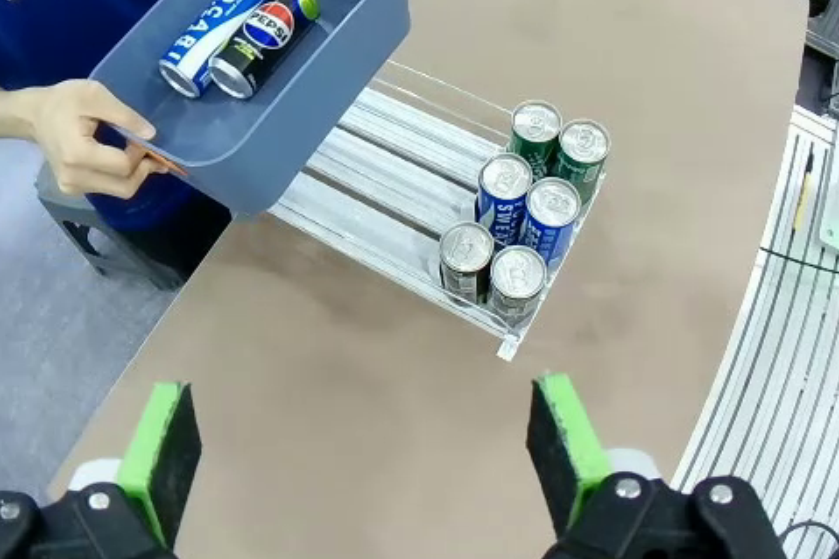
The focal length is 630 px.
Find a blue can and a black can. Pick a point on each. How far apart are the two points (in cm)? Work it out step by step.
Blue can: at (184, 70), depth ≈ 55.3 cm
Black can: at (275, 27), depth ≈ 55.6 cm
Difference in the image plane ≈ 9.2 cm
Depth difference = 55.6 - 55.3 = 0.3 cm
Total distance = √(difference in the image plane² + depth difference²) = √(9.2² + 0.3²) = 9.2 cm
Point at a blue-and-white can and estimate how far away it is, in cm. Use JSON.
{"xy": [550, 202], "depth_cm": 57.6}
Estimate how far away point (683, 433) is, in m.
0.585
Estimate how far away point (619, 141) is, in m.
0.754
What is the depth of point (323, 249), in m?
0.742
